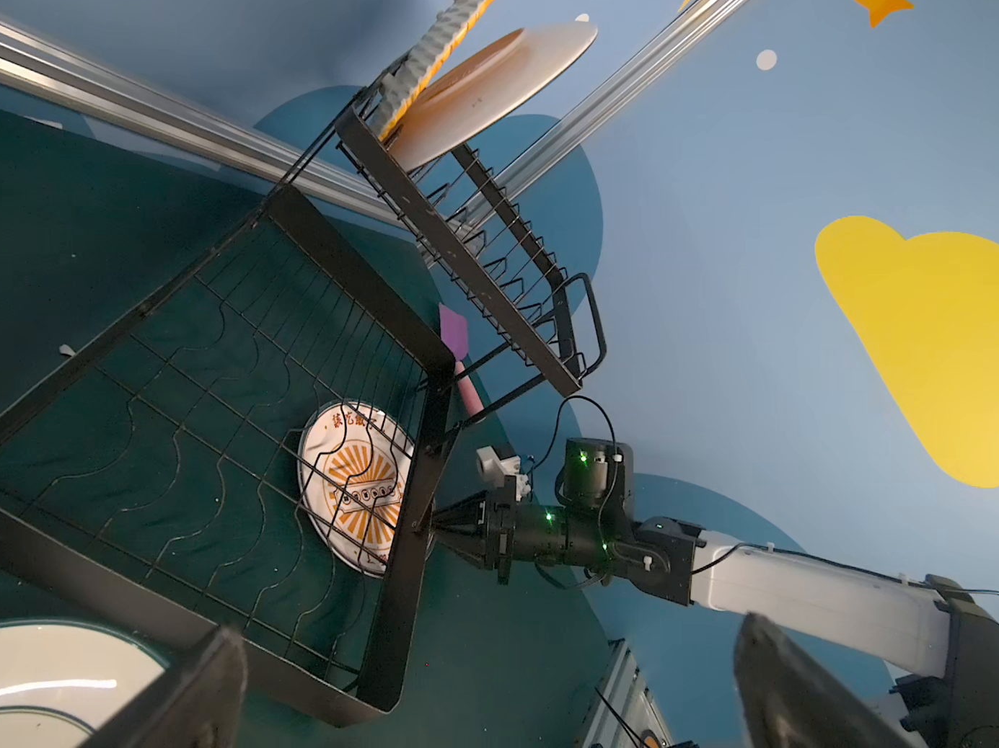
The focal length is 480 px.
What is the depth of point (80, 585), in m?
0.249
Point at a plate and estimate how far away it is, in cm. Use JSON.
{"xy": [356, 446], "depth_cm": 50.4}
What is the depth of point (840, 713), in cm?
6.9
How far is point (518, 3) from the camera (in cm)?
55.2
